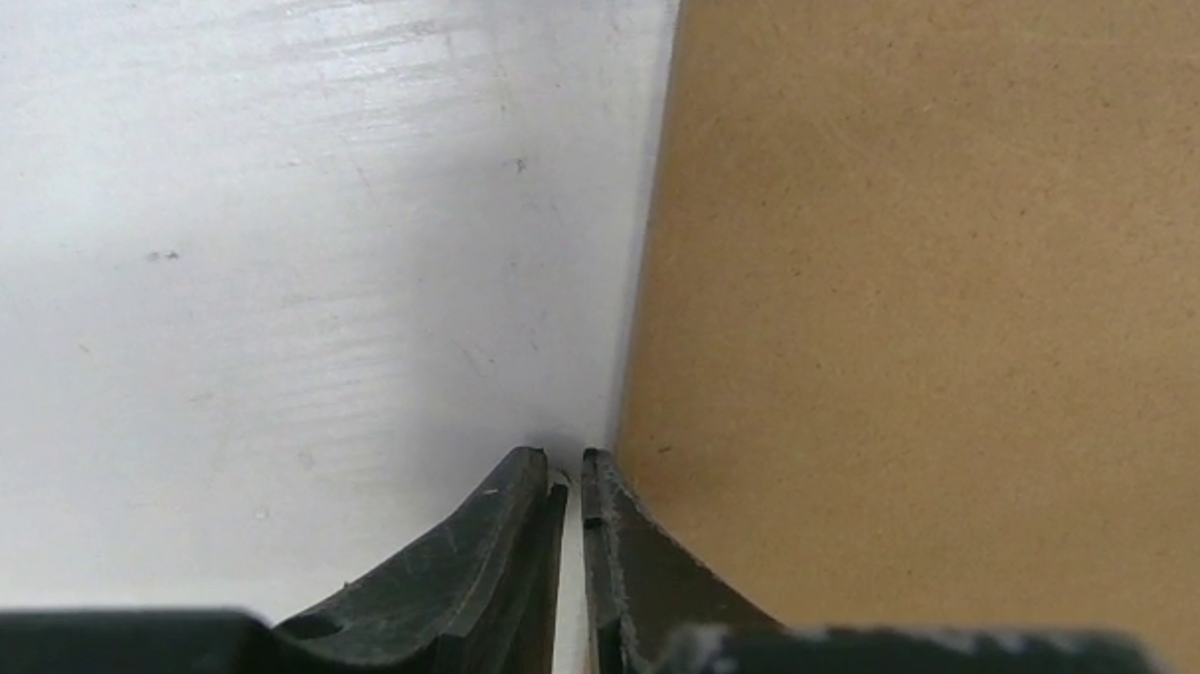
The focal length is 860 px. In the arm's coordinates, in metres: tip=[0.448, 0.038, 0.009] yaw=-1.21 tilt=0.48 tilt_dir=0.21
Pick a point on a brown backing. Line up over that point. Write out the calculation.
Brown backing: at (1034, 376)
Spot straight below the gripper: (566, 465)
Offset right in the picture: about 0.081 m
Offset up in the picture: about 0.016 m
Picture right, in the arm's axes = (cos(yaw), sin(yaw)) = (cos(-1.21), sin(-1.21)) = (0.353, -0.936)
Picture up, in the arm's axes = (-sin(yaw), cos(yaw)) = (0.936, 0.353)
Move = offset right * picture right + offset up * picture up = 0.081 * (0.353, -0.936) + 0.016 * (0.936, 0.353) = (0.044, -0.070) m
Target = tip + move = (0.448, 0.038) + (0.044, -0.070) = (0.492, -0.032) m
Length of the move = sqrt(0.044^2 + (-0.070)^2) = 0.083 m
Lined up before moving (within 0.02 m)? 0.083 >= 0.02, so no
